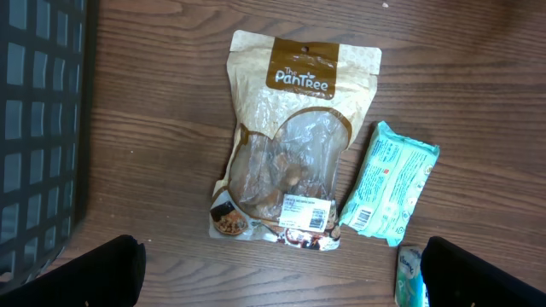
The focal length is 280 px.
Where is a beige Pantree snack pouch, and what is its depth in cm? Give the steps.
Position in the image: (304, 83)
Edges: (280, 242), (306, 42)
Size in pixels = √((306 - 280)² + (242 - 42)²) = 202 px
Physical size ≈ 21.7 cm
Distance = focal length · physical size / size in pixels = 280 · 21.7 / 202 = 30.1 cm
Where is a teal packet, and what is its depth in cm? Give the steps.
Position in the image: (401, 158)
Edges: (366, 236), (408, 138)
Size in pixels = √((408 - 366)² + (236 - 138)²) = 107 px
Physical size ≈ 11.7 cm
Distance = focal length · physical size / size in pixels = 280 · 11.7 / 107 = 30.6 cm
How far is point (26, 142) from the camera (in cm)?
19.5
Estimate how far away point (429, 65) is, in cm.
31.1
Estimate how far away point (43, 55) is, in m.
0.202
